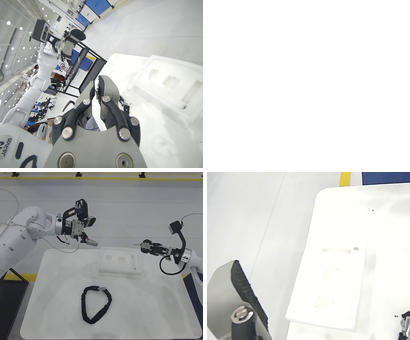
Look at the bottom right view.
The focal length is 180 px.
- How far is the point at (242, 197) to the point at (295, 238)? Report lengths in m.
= 0.878
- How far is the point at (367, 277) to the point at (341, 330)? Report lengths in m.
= 0.176
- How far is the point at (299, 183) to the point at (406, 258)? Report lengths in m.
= 1.548
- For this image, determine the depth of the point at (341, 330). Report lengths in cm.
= 45.5
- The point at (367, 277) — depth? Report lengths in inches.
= 20.5
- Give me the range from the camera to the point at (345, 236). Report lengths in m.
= 0.611
